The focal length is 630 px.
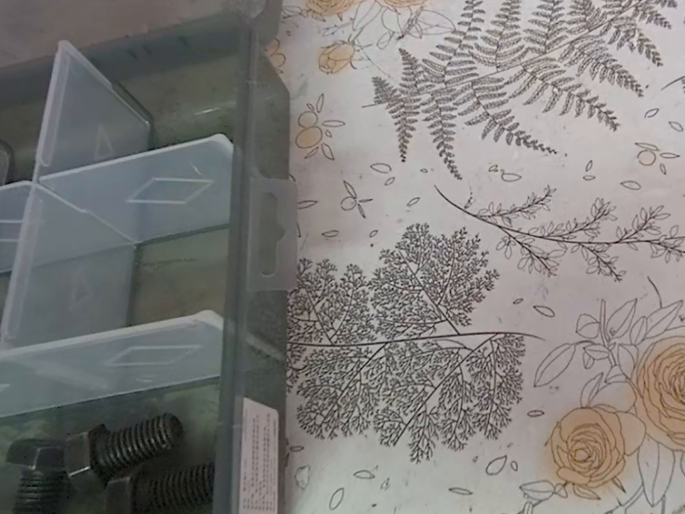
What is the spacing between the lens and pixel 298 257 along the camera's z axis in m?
0.287

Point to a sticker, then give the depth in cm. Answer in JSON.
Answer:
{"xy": [260, 468], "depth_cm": 22.4}

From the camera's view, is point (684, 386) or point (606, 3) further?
point (606, 3)

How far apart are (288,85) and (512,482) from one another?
0.208 meters

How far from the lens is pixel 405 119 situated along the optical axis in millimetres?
294

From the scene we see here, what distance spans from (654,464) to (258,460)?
0.437ft

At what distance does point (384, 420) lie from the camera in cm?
24.4

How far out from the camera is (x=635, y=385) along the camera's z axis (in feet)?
0.690

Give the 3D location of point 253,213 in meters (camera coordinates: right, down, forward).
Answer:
(-0.029, -0.015, 0.244)

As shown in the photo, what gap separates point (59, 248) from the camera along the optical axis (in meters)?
0.274

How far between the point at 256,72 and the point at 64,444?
0.482ft

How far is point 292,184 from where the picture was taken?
0.278 metres

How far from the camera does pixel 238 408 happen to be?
0.711ft

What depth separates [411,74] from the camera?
0.303 meters

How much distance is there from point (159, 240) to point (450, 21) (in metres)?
0.165

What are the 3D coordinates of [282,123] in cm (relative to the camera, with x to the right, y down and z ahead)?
(-2.4, -5.7, 30.2)

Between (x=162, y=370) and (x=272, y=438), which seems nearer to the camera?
(x=272, y=438)

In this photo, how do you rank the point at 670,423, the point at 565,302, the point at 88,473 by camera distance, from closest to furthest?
the point at 670,423 → the point at 565,302 → the point at 88,473
